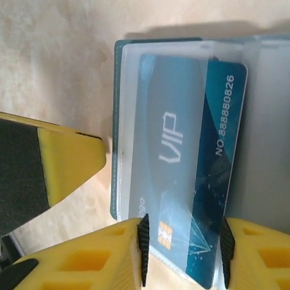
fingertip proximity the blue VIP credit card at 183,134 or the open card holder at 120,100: The blue VIP credit card.
